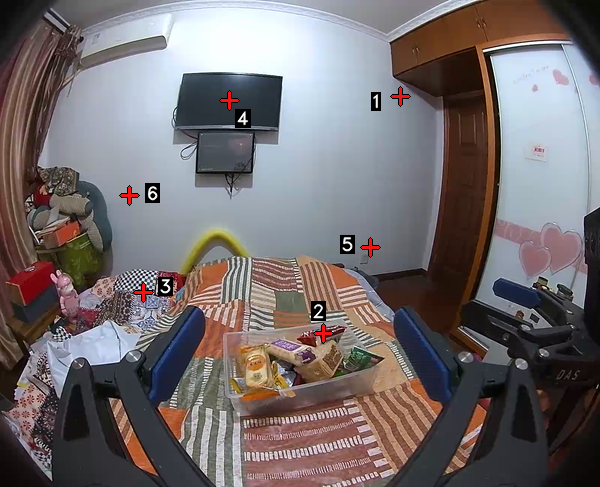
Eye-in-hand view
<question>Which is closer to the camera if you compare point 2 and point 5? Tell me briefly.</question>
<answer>Looks like point 2.</answer>
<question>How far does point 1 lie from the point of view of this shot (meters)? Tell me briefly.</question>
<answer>Around 1.73 m.</answer>
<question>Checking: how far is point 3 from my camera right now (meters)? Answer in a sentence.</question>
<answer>Point 3 sits about 0.88 m away.</answer>
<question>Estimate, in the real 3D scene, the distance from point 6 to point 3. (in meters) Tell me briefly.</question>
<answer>About 0.89 m.</answer>
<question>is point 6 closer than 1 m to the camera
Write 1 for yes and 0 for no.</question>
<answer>0</answer>
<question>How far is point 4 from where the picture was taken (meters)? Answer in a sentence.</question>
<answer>The depth is 1.30 m.</answer>
